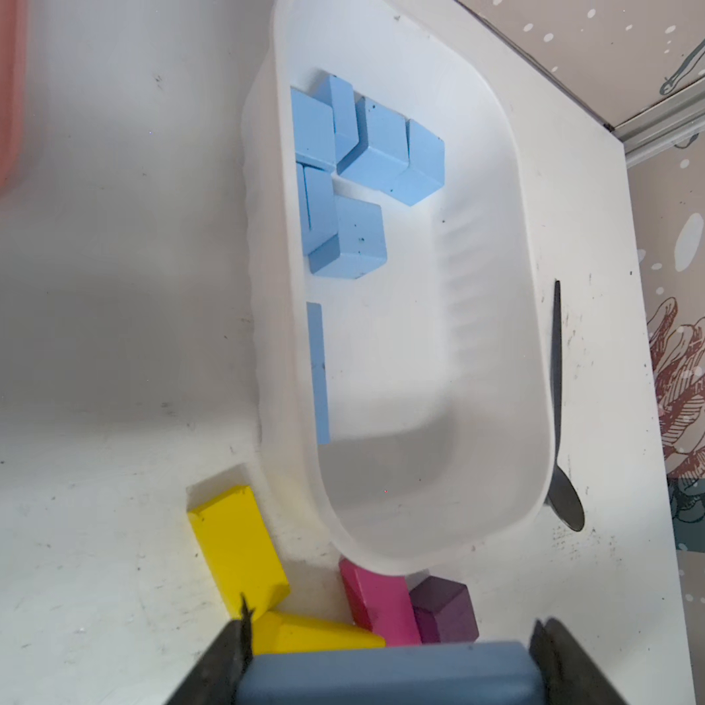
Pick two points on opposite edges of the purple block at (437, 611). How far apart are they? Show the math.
True size ≈ 3.2 cm
Edge pixels: (415, 617), (471, 603)
Size in the image = √((471 − 415)² + (617 − 603)²) = 58 px
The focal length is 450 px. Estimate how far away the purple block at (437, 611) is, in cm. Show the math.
Distance = focal length × true size ÷ size in the image = 450 × 3.2 ÷ 58 = 24.8 cm
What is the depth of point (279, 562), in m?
0.197
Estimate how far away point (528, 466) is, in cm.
25.6
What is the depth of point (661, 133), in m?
0.572
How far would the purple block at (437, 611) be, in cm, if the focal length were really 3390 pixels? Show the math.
Distance = focal length × true size ÷ size in the image = 3390 × 3.2 ÷ 58 = 187.0 cm
